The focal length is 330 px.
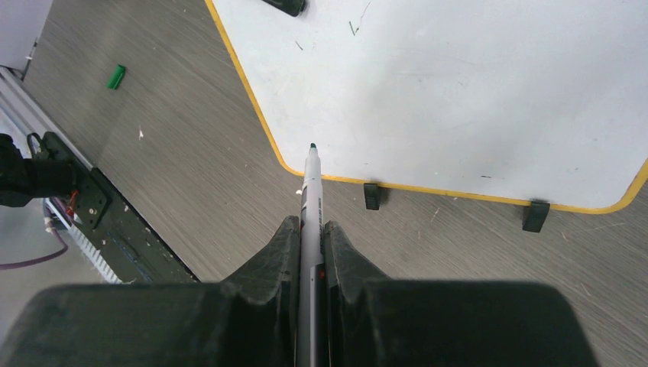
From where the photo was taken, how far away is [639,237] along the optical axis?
271 mm

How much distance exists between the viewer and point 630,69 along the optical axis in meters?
0.177

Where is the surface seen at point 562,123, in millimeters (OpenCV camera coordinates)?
(158, -42, 213)

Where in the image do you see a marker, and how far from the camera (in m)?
(311, 180), 0.160 m

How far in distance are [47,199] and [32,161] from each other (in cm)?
13.0

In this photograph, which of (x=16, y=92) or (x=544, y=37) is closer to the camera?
(x=544, y=37)

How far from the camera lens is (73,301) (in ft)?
0.110

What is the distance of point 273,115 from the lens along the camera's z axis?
1.009ft

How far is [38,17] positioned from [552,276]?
0.876m

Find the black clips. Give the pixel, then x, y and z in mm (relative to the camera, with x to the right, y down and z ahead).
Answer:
[372, 196], at (52, 8, 329)

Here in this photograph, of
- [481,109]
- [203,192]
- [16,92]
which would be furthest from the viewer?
[16,92]

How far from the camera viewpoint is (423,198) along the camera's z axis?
0.337 meters

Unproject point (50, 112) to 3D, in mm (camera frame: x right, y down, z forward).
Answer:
(-483, -136, 586)

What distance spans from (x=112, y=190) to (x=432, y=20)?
52.5 centimetres

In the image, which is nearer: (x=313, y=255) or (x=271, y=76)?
(x=313, y=255)

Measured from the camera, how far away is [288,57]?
9.96 inches

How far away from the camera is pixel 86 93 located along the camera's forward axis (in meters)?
0.546

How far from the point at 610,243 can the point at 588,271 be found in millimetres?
30

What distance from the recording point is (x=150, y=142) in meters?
0.489
